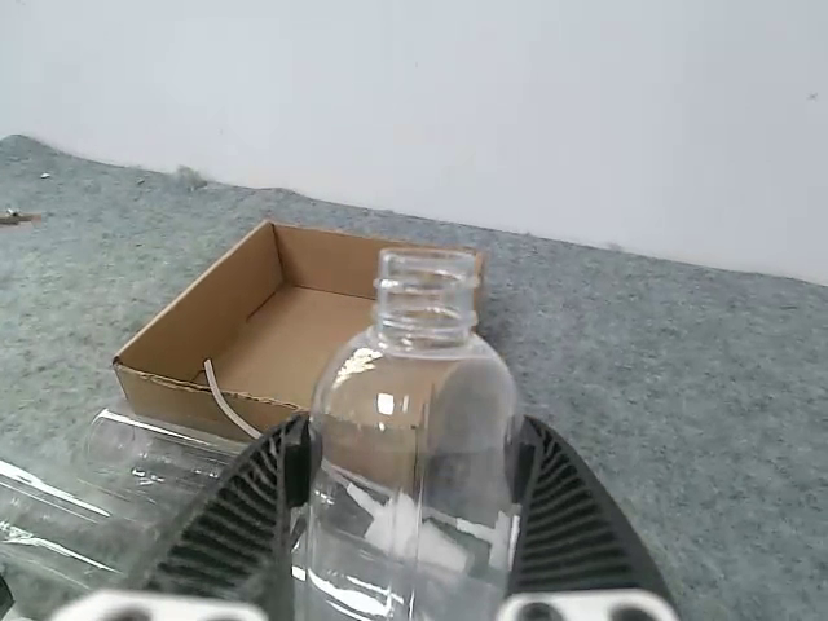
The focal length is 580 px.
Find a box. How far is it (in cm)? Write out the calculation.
Location: (291, 325)
Endpoints: (166, 421), (366, 238)
Apparent span = sqrt((366 - 166)^2 + (421 - 238)^2) = 271 px
Physical span: about 16.7 cm
Distance from the camera = focal length * physical span / apparent span = 580 * 16.7 / 271 = 35.7 cm
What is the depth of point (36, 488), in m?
0.28
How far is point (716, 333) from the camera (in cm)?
38.4
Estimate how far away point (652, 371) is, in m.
0.35
